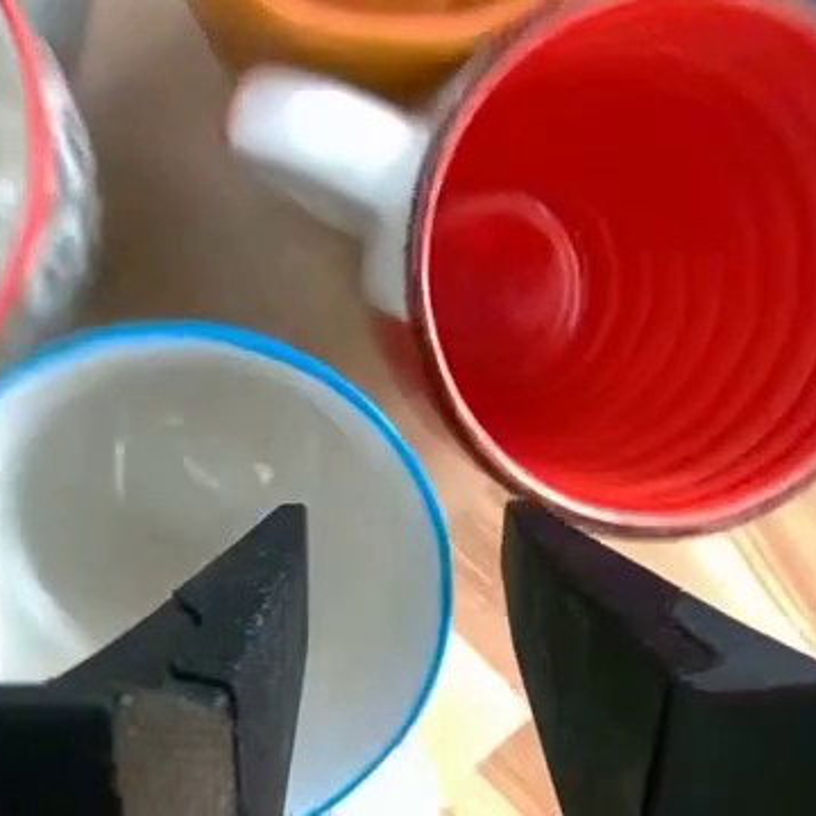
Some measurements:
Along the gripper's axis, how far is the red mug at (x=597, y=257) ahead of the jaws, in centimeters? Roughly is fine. about 11 cm
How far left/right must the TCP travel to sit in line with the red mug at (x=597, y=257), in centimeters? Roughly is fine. right: 6 cm
